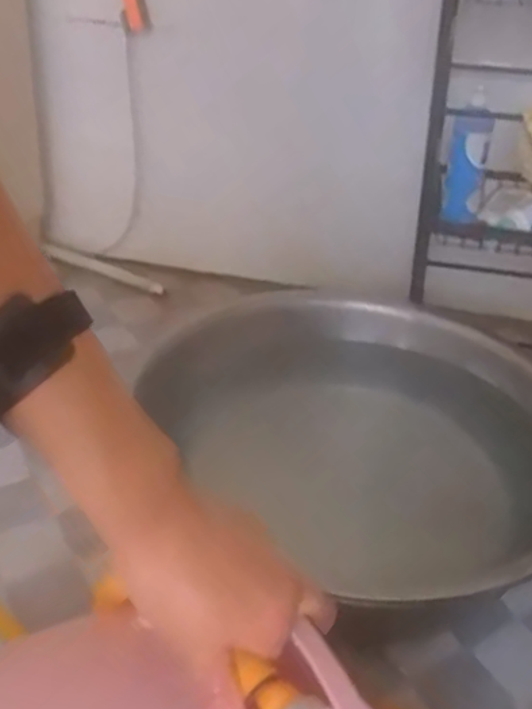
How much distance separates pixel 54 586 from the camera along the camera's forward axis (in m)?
1.17

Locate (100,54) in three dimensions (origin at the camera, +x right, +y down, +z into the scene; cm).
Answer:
(-35.7, -65.3, 167.0)

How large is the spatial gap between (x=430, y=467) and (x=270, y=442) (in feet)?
1.13

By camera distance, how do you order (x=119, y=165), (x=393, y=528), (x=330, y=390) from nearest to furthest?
(x=393, y=528) → (x=330, y=390) → (x=119, y=165)

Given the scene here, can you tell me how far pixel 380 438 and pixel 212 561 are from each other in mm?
1105

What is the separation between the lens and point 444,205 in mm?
1478

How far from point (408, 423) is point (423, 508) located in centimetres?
15.5

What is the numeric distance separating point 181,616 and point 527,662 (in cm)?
87.0

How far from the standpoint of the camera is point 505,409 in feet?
4.25

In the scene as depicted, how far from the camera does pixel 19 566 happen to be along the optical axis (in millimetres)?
1192

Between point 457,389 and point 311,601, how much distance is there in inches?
39.88

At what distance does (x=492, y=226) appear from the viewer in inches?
56.80

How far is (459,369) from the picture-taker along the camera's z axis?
1.37m

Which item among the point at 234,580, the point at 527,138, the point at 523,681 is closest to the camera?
the point at 234,580

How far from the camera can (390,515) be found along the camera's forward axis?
1395 millimetres

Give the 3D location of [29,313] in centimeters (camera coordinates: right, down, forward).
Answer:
(-10.1, -1.8, 33.8)

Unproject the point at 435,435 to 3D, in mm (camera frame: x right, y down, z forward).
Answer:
(305, 144, 1363)

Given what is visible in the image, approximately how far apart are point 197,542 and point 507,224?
1.23m

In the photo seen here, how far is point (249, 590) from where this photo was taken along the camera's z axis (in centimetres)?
36.4

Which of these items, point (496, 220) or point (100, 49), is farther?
point (100, 49)

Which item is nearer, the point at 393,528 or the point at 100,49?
the point at 393,528

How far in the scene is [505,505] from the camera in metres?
1.24
